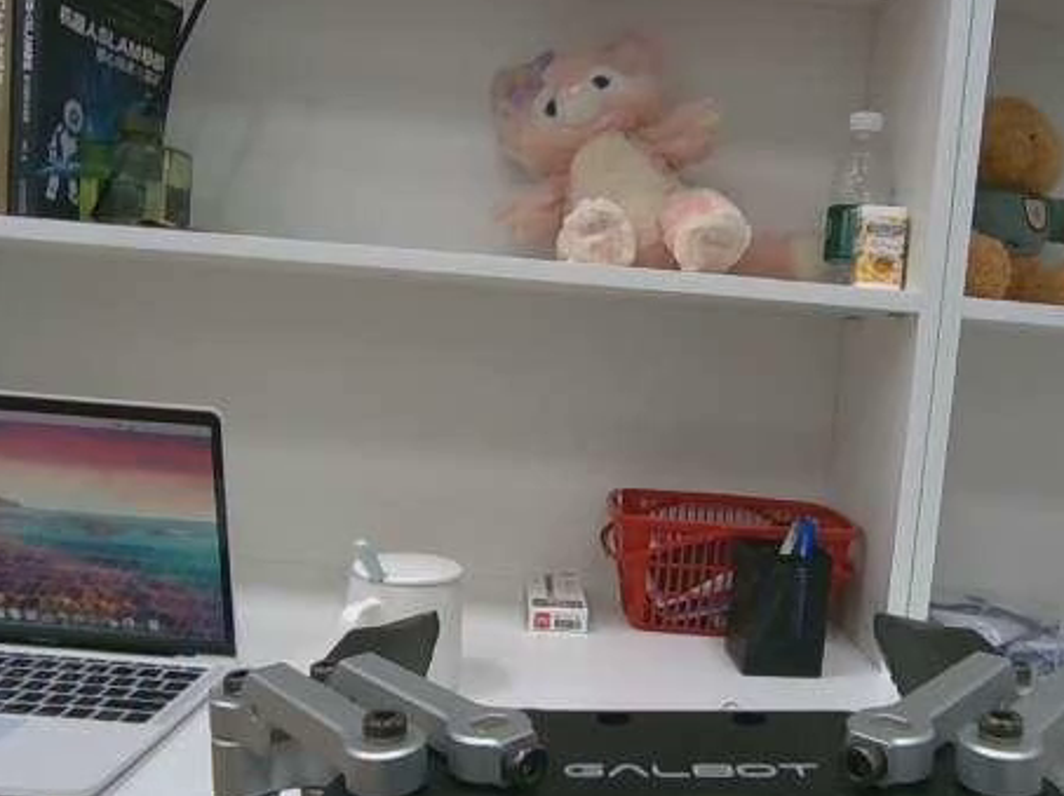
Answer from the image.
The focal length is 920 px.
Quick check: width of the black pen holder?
Approximately 8.5 cm

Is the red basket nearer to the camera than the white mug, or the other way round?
The white mug

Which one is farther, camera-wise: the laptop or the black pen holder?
The black pen holder

